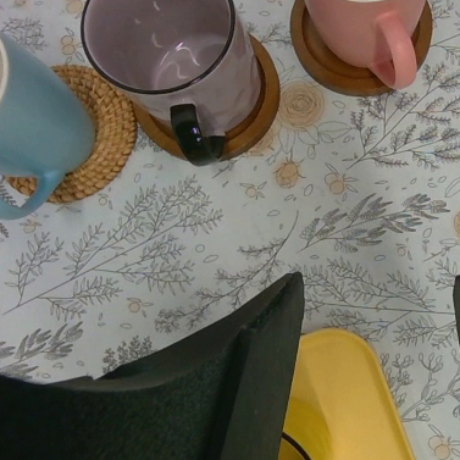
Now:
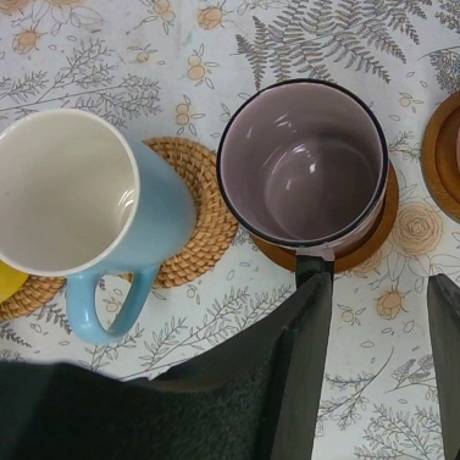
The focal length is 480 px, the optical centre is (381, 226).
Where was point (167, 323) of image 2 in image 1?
[85, 233]
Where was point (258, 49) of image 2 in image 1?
out of view
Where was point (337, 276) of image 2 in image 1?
[235, 159]
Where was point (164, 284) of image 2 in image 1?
[75, 196]
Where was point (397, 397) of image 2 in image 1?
[308, 254]
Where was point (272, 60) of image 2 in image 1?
out of view
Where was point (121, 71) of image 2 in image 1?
[1, 17]
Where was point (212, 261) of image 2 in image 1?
[118, 167]
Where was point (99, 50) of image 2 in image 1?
out of view
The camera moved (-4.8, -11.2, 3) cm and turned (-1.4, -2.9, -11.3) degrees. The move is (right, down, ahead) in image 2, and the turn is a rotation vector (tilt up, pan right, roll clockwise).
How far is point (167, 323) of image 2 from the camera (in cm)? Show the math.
Match in image 1: (85, 233)
Lens distortion: small
Without the rotation = (85, 233) rotated by (1.4, 2.9, 11.3) degrees = (122, 167)
Shift in y = 167 - 323 = -156 px
Pixels from centre = 167 - 226 = -59 px
Depth = (focal length × move down - pixels from centre × move ahead) / shift = (480 × (-11.2) - (-59) × 3) / (-156) = (-5376 - (-177)) / (-156) = -5199 / (-156) = 33.3 cm
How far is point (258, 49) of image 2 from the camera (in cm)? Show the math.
Match in image 1: out of view, so can't triangulate
Depth ≈ 35.3 cm
